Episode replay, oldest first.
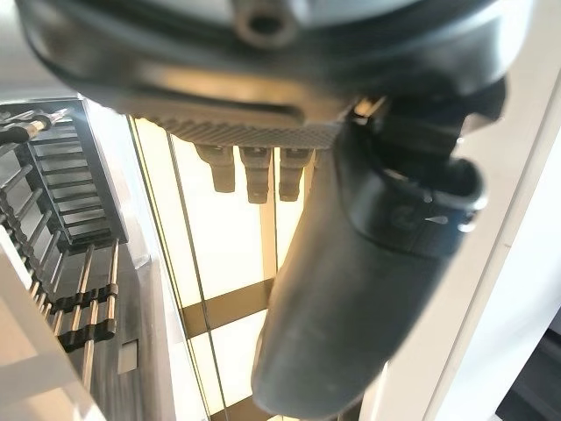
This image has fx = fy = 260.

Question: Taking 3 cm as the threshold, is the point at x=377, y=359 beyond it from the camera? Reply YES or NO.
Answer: YES

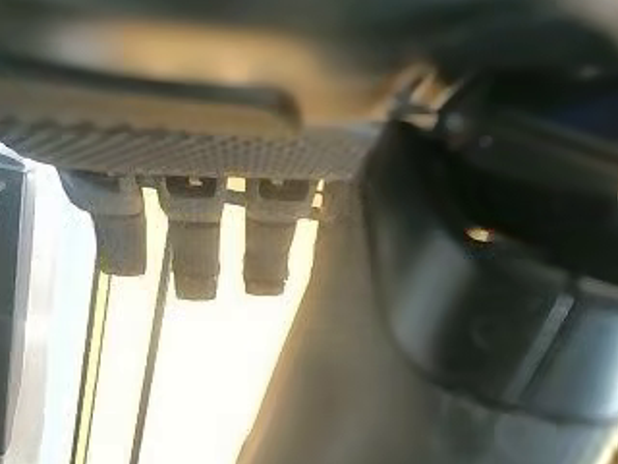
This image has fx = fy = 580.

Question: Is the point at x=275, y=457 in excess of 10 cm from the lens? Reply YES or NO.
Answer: NO

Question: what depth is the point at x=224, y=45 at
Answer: 5.5 cm

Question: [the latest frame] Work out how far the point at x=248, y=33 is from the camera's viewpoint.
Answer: 5.4 cm

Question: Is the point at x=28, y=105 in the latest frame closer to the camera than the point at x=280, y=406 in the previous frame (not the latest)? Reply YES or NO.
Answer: YES

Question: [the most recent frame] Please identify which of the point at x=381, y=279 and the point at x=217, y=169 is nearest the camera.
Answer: The point at x=381, y=279

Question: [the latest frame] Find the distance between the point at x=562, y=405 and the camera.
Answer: 5.3 cm

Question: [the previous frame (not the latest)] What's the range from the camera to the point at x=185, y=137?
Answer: 8.0 cm

